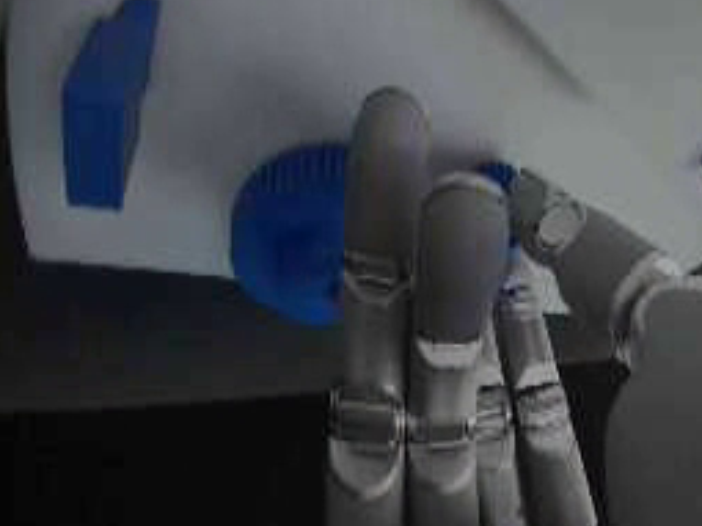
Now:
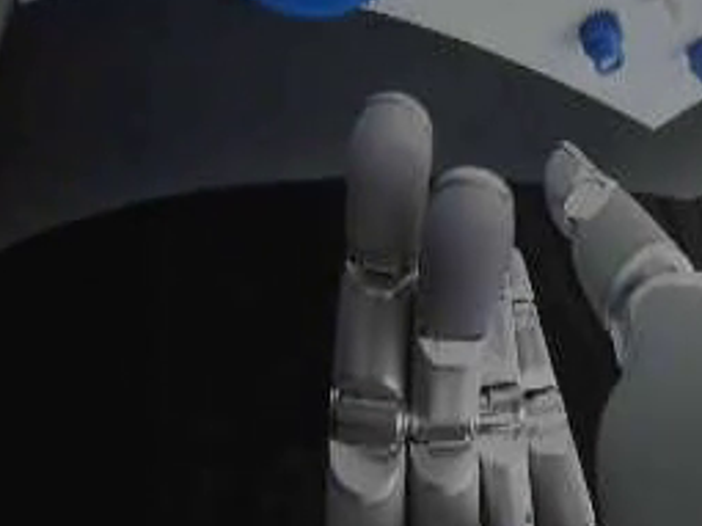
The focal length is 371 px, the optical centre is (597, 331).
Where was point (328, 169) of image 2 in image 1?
[322, 387]
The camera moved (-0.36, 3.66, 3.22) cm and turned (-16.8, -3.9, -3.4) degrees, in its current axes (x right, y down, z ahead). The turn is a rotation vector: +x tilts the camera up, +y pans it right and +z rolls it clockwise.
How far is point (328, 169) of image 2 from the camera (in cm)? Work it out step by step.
Same point in image 1: (322, 387)
Lens distortion: too large to triangulate
Estimated depth ≈ 18.6 cm
